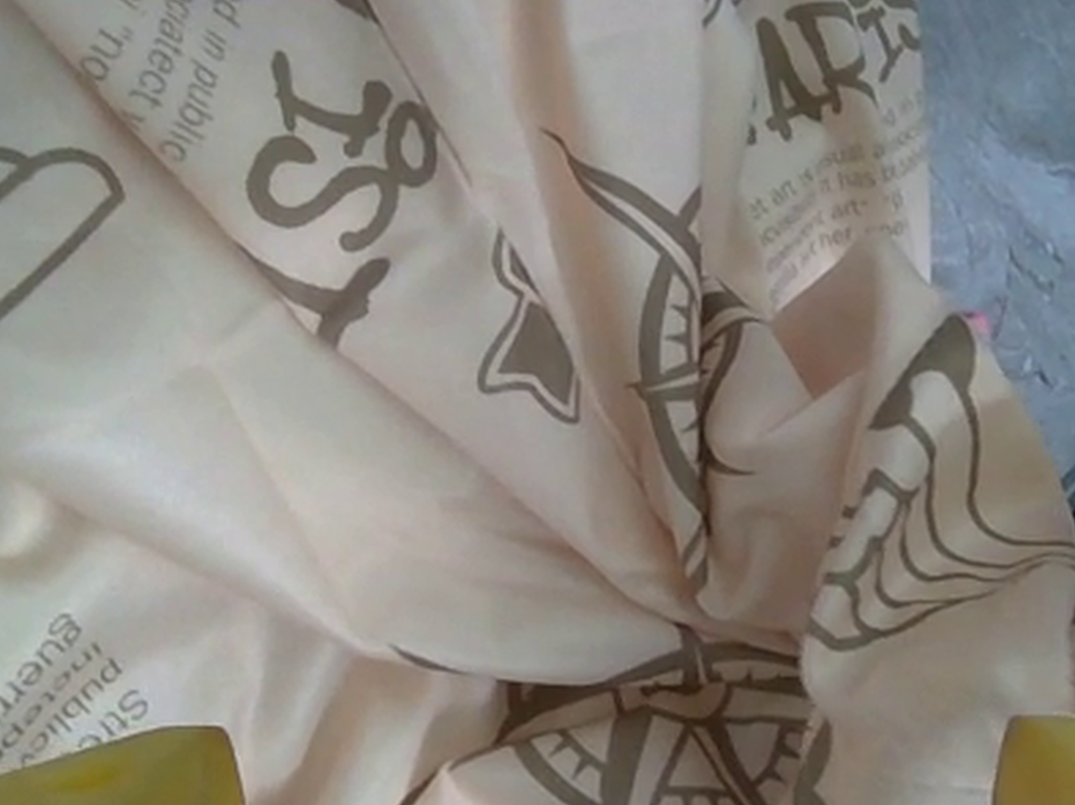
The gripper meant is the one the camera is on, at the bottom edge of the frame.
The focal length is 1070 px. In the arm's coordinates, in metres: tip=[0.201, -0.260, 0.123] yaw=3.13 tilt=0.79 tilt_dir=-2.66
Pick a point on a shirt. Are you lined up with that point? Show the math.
Shirt: pixel (721, 653)
Spot straight below the gripper: (232, 578)
Offset right in the image ≈ 0.079 m
Offset up in the image ≈ -0.024 m
Image right, in the arm's axes = (cos(yaw), sin(yaw)) = (cos(3.13), sin(3.13)) = (-1.000, 0.012)
Image up, in the arm's axes = (-sin(yaw), cos(yaw)) = (-0.012, -1.000)
Move = offset right · image right + offset up · image up = 0.079 · (-1.000, 0.012) + (-0.024) · (-0.012, -1.000) = (-0.079, 0.025) m
New position = tip + move = (0.201, -0.260) + (-0.079, 0.025) = (0.122, -0.235) m
Length of the move = √((-0.079)² + 0.025²) = 0.083 m
Lined up (within 0.02 m)? 0.083 ≥ 0.02, so no
